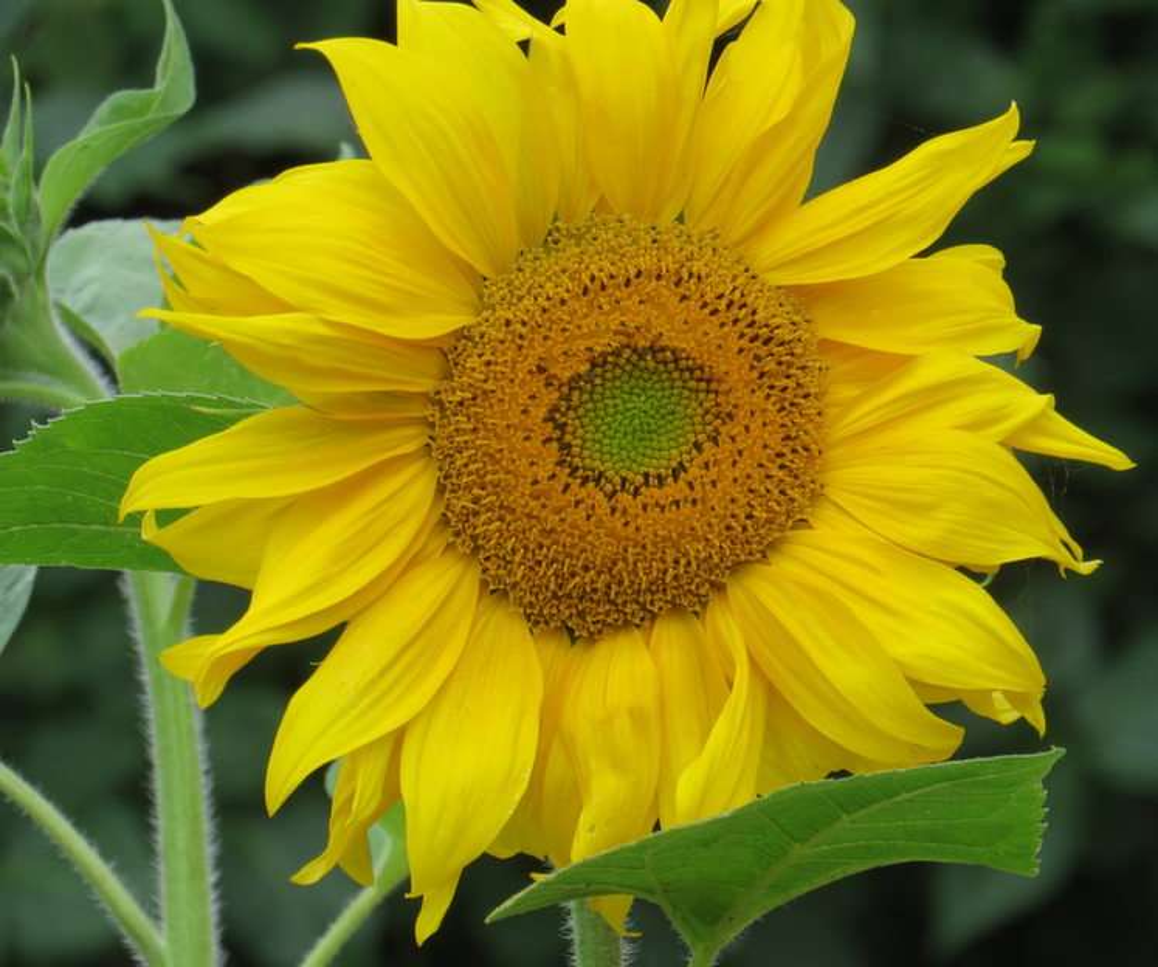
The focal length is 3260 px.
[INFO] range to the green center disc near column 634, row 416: 0.621 m
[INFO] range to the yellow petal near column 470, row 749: 0.587 m
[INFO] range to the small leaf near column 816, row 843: 0.556 m
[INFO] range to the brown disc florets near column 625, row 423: 0.620 m
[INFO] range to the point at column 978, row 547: 0.595 m
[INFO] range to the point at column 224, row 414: 0.588 m
